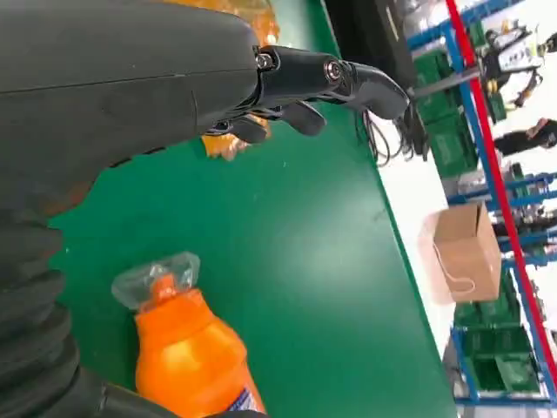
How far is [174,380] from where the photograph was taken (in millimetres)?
264

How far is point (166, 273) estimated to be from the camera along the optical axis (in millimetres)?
286

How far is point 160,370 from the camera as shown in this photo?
267 mm

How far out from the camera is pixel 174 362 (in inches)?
10.56

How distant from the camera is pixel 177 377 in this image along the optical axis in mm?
265
